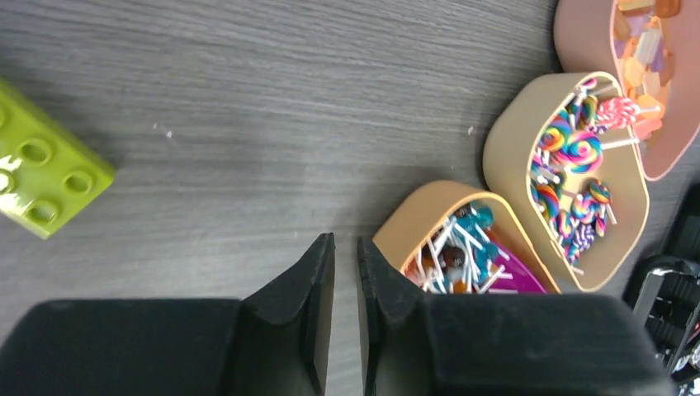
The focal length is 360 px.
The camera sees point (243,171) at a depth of 18.0 centimeters.
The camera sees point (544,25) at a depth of 24.8 centimeters.
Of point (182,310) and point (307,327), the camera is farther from point (307,327).
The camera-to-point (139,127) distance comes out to 15.3 centimeters.
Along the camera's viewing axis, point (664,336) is 44.3 centimeters out.
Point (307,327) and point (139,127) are 13.0 centimeters apart.
